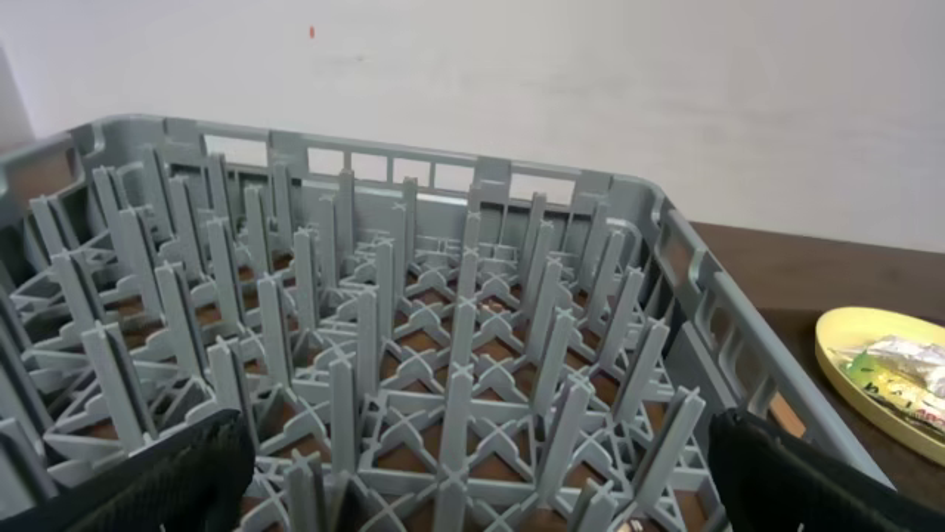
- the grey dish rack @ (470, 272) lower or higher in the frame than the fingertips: higher
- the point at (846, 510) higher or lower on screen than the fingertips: lower
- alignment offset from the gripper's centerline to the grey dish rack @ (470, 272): 4 millimetres left; 94 millimetres down
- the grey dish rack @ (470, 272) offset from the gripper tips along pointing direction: 257 millimetres
